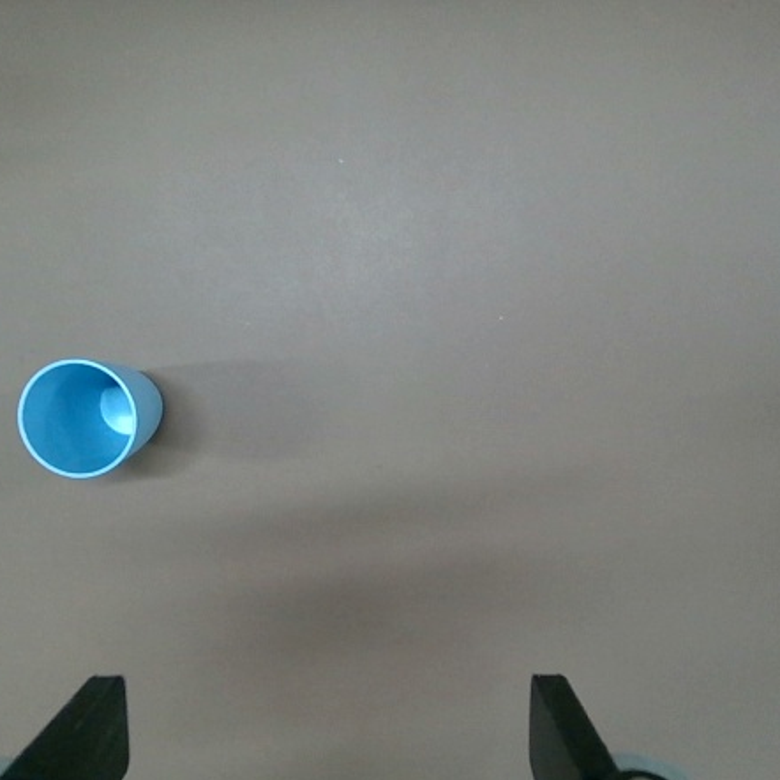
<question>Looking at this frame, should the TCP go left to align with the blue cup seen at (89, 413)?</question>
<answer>Yes</answer>
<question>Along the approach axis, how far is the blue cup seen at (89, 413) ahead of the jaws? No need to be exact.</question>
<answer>383 millimeters</answer>
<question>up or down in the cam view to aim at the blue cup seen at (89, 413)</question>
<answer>Up</answer>
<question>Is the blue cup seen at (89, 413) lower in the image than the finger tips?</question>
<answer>No</answer>
